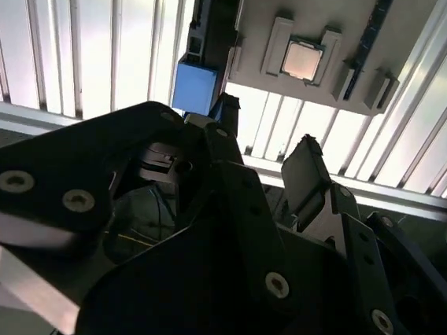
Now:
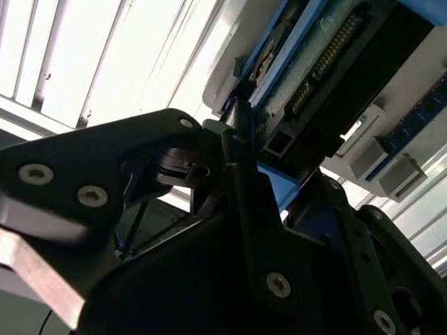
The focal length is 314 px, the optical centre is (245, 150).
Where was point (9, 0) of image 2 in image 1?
[41, 44]
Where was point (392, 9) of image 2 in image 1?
out of view
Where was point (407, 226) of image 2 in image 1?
[413, 137]
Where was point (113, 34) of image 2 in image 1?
[114, 45]
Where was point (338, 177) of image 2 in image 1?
[330, 108]
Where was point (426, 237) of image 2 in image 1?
[439, 145]
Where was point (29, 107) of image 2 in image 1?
[75, 120]
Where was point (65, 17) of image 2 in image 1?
[79, 43]
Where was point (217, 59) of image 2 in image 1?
hidden
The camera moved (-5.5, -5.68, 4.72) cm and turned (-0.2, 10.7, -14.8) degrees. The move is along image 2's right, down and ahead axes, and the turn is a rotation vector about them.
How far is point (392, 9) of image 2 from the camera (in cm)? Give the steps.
In image 1: out of view, so can't triangulate
Depth ~ 9.1 cm
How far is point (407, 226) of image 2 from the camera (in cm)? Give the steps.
In image 1: (413, 137)
Lens distortion: small
Corrected for the turn = (413, 137) rotated by (0.2, -10.7, 14.8) degrees = (342, 170)
Disparity in x = 342 - 407 = -65 px
Pixels from centre = 342 - 245 = 97 px
Depth = (focal length * move right - pixels from centre * move ahead) / disparity = (314 * (-5.5) - 97 * 4.72) / (-65) = (-1727 - 457.84) / (-65) = -2184.84 / (-65) = 33.6 cm
